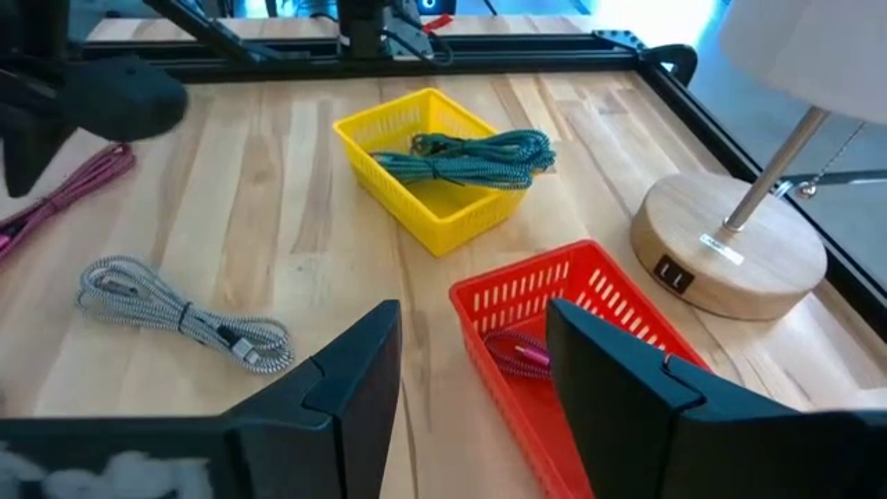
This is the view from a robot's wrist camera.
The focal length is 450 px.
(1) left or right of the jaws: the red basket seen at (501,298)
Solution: right
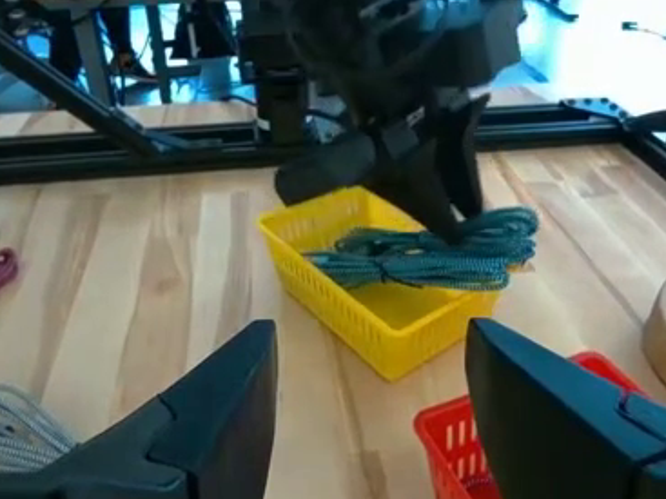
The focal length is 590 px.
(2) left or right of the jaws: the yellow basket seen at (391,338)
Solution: right
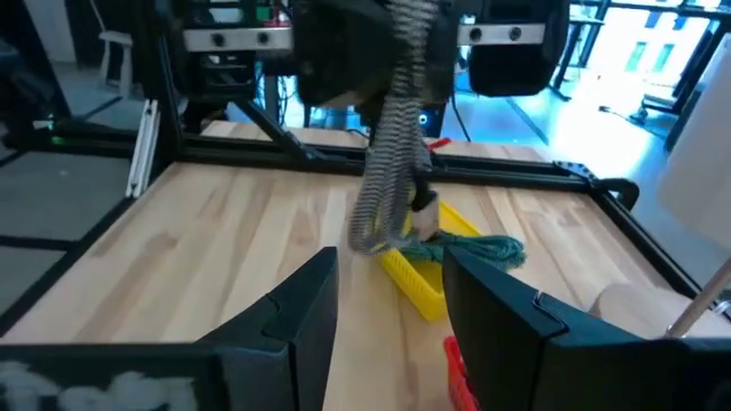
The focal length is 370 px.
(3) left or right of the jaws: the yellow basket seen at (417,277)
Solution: right
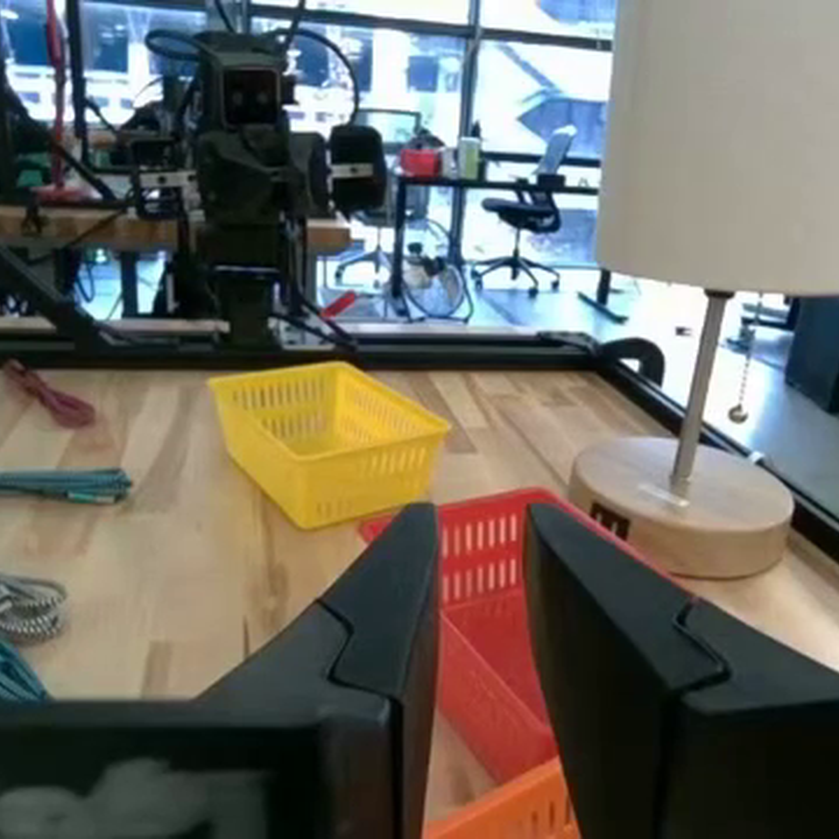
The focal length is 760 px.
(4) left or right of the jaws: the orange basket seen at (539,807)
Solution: right
